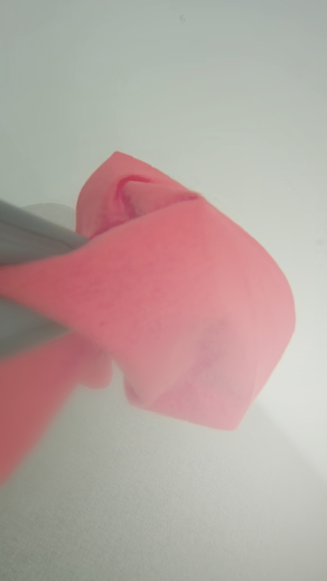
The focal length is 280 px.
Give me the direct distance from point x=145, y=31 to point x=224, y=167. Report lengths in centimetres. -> ~19.4 centimetres
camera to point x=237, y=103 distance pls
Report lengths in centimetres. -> ~31.8 centimetres
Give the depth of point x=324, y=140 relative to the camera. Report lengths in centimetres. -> ~30.5 centimetres
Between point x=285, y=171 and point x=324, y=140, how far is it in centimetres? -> ~5.1 centimetres
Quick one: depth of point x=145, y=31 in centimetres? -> ~31.0 centimetres
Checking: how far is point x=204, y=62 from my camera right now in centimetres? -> ~30.7 centimetres
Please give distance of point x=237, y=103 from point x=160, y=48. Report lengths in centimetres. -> ~11.8 centimetres
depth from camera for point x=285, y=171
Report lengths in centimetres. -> ~33.8 centimetres
